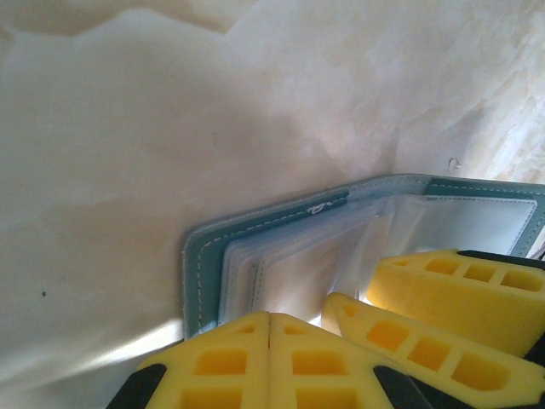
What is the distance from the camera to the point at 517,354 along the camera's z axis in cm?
10.3

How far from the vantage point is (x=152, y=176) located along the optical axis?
70 mm

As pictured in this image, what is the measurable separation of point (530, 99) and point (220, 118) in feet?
0.624

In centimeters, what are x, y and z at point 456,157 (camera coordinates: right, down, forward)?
(8.9, -2.4, 15.6)

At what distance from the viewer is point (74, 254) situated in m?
0.067

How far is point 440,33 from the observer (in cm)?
10.4

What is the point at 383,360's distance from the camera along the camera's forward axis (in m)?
0.067

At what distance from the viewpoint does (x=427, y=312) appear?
0.120 meters

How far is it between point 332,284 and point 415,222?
5.6 centimetres

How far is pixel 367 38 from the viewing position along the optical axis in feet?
0.285

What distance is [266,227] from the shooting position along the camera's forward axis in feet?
0.320

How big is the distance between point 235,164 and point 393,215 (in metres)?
0.083

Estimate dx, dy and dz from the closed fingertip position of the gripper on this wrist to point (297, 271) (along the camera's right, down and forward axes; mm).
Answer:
(9, -14, 12)

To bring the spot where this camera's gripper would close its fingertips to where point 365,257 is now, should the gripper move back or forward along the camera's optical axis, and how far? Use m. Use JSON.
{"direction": "forward", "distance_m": 0.035}

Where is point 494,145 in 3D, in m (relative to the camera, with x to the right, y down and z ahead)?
(0.123, -0.034, 0.180)

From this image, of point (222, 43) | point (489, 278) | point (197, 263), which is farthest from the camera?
point (489, 278)

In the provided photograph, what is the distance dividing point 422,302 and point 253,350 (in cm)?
7.7

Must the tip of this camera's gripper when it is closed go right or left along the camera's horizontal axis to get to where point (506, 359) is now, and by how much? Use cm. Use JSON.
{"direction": "right", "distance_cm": 5.6}

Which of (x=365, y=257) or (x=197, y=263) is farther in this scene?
(x=365, y=257)

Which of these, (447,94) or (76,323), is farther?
(447,94)

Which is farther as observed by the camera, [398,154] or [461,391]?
[398,154]

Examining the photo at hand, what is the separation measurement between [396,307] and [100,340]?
0.335 ft

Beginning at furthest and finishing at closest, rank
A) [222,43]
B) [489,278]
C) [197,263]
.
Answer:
1. [489,278]
2. [197,263]
3. [222,43]

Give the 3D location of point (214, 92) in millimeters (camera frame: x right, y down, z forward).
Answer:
(-11, -24, 69)

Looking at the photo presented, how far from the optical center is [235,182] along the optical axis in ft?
0.274

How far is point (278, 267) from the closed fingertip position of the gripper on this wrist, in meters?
0.018

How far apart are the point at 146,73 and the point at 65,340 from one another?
6.2 cm
